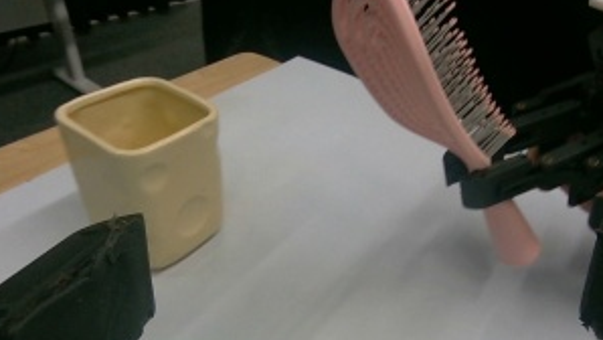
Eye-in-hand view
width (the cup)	98 millimeters
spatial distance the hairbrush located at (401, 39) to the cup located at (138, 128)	234 millimeters
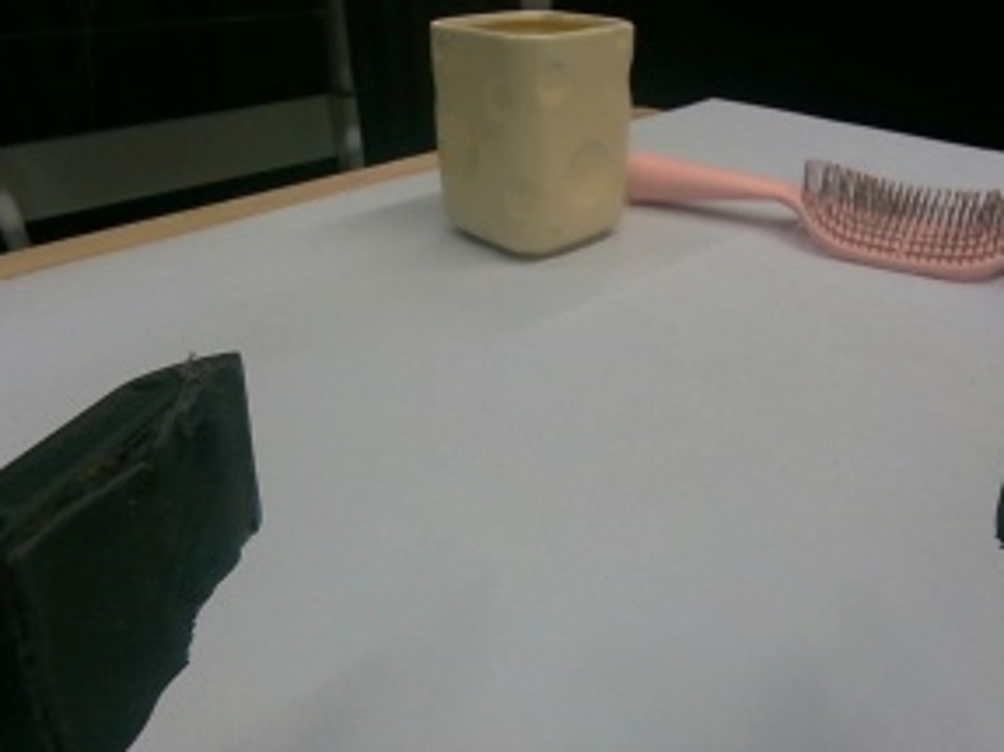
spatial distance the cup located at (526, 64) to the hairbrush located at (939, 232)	234 millimeters
